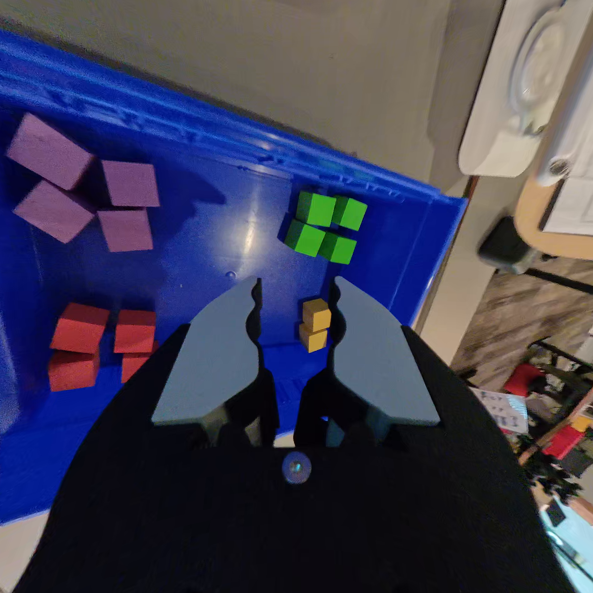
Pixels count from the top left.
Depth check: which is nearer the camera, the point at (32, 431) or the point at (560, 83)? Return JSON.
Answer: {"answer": "point at (32, 431)"}
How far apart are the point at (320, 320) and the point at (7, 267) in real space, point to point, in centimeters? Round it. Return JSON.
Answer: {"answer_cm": 24}
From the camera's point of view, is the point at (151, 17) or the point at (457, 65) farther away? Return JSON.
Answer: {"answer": "point at (457, 65)"}
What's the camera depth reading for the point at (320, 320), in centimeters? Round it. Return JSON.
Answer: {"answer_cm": 28}
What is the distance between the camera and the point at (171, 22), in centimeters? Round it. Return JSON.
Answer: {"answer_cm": 15}
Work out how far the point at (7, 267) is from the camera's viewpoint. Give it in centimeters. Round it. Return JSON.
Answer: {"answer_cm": 14}
